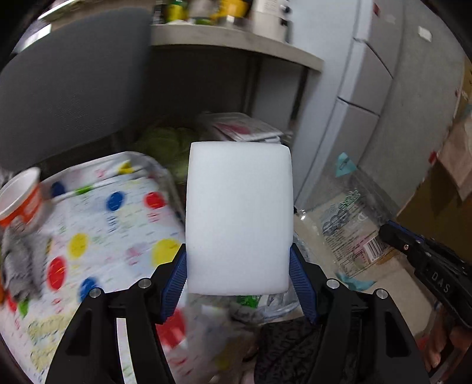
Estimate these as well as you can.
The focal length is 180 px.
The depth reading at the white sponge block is 110 millimetres.
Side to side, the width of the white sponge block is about 66 millimetres.
